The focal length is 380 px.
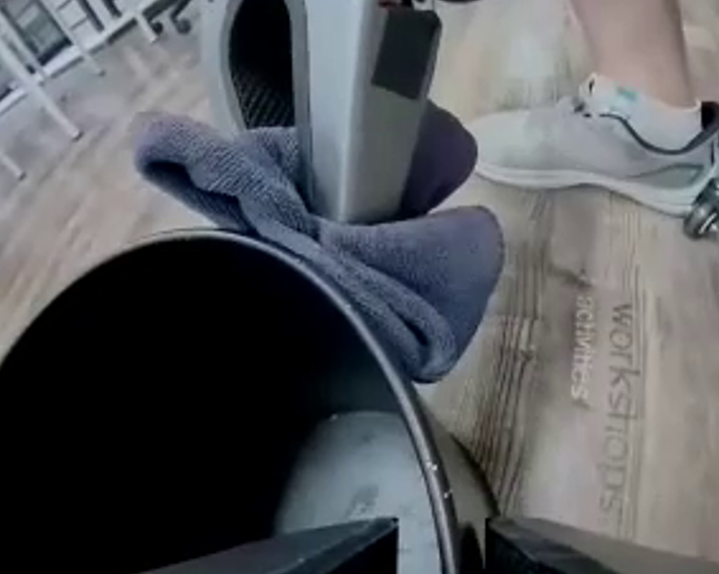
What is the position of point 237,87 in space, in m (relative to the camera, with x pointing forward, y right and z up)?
(0.138, -0.047, 0.074)

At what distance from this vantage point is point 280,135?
0.115 metres

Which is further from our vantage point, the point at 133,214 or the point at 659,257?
the point at 133,214

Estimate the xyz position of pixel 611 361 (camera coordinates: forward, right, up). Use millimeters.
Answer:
(285, 219, -63)

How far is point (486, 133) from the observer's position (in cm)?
44.7

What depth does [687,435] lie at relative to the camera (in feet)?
0.743

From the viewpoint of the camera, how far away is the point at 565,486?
24.8 cm

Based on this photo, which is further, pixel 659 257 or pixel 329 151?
pixel 659 257

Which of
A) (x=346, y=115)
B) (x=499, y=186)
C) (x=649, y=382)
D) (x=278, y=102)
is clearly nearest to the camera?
(x=346, y=115)

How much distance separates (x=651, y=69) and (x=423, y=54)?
33.1 centimetres

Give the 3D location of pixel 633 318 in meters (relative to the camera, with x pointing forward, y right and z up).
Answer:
(0.297, 0.252, -0.025)

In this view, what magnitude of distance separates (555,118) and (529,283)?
18.8cm

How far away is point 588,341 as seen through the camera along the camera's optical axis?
30.3cm

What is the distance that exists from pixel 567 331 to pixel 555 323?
0.014 metres

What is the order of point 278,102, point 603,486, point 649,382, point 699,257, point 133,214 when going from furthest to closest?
point 133,214 → point 699,257 → point 649,382 → point 603,486 → point 278,102

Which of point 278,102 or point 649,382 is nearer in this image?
point 278,102

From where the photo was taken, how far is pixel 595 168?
1.200 ft

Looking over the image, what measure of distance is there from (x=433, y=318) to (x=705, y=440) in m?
0.303

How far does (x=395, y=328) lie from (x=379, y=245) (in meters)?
0.024

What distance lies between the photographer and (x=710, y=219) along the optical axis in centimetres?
29.1

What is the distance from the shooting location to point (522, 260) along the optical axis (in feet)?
1.223

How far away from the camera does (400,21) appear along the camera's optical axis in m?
0.089

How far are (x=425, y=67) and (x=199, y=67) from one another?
48.81 inches
